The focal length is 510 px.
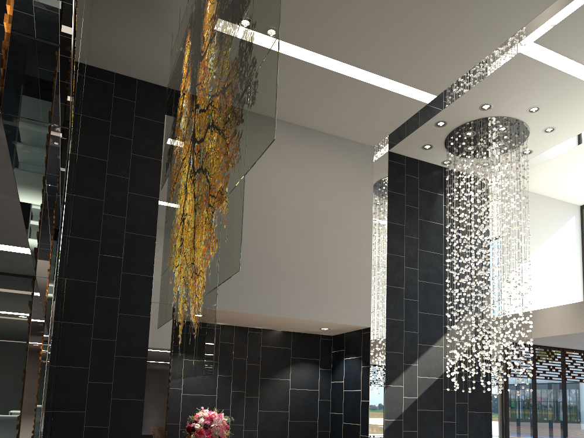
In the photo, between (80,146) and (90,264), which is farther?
(80,146)

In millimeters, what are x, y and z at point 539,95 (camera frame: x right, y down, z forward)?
(3486, -1684, 7716)

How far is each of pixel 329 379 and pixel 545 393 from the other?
4.26 m

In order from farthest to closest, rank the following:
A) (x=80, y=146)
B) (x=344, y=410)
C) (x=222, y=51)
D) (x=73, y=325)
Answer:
(x=344, y=410) > (x=80, y=146) > (x=73, y=325) > (x=222, y=51)

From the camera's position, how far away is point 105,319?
6487 millimetres

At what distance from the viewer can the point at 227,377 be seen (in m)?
8.15

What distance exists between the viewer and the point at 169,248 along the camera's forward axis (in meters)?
5.13

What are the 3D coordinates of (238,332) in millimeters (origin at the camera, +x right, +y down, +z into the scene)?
(-919, 1916, 8488)

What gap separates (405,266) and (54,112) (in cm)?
704

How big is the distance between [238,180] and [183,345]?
1.53 m

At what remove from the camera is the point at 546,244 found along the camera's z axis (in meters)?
10.4

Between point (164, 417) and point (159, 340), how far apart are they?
1044mm

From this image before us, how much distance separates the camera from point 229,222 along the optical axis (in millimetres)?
3215

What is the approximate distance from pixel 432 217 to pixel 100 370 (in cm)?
618

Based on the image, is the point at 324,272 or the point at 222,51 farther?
the point at 324,272

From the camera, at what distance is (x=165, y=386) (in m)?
6.50

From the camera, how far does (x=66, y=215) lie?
2.96 meters

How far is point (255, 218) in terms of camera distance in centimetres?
785

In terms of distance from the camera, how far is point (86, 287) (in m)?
6.53

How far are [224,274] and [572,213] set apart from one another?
33.2 ft

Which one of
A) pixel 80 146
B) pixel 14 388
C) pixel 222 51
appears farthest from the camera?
pixel 80 146

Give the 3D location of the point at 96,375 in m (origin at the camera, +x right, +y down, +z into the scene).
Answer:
(-2.50, 1.96, 6.21)

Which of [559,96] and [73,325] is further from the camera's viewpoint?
[559,96]
